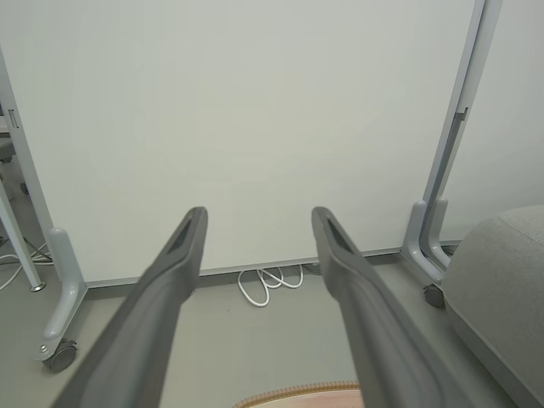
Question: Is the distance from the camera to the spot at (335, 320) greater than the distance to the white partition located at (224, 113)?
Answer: Yes.

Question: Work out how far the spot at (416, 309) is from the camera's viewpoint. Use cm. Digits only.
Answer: 76.1

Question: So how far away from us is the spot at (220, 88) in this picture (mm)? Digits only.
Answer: 561

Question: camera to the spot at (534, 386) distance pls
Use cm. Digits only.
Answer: 43.9

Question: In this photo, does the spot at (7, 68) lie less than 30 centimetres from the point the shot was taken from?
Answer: No.

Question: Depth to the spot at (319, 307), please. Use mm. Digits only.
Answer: 761

